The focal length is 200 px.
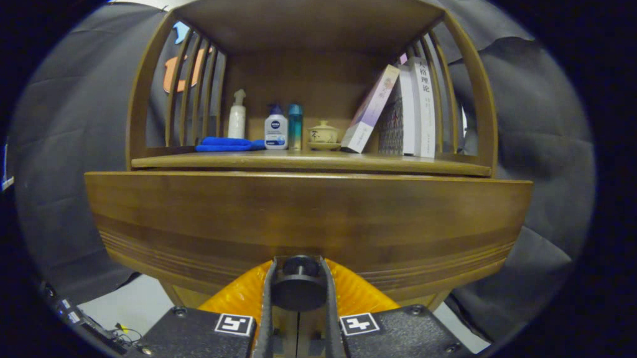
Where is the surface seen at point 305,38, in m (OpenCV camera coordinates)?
(-0.025, -0.445, 0.417)

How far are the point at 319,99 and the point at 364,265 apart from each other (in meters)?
0.494

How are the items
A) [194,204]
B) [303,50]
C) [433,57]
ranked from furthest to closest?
[303,50] → [433,57] → [194,204]

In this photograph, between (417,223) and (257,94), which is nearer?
(417,223)

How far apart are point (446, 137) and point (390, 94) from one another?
181 mm

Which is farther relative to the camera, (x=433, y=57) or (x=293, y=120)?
(x=293, y=120)

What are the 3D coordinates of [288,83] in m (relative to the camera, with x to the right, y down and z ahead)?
(-0.080, -0.315, 0.509)

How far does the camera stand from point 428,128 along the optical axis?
353 mm

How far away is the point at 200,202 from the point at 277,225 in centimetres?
7.4

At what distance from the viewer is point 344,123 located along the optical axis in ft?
1.749

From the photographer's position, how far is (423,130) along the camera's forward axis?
0.355 m

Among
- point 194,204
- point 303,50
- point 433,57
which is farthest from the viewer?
point 303,50

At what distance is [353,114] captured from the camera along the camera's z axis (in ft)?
1.732

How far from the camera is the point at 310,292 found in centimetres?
10.4

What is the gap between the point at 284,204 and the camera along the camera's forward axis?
0.514 ft

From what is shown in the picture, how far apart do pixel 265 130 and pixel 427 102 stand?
0.397m

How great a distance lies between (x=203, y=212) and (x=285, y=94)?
18.68 inches

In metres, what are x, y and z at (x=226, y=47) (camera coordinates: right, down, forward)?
(-0.255, -0.448, 0.412)

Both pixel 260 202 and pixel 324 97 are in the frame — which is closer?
pixel 260 202

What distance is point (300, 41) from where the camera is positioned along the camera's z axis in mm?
435

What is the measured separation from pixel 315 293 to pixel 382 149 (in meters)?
0.475

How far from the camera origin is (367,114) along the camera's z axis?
0.360 meters

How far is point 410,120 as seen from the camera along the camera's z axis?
1.221 ft
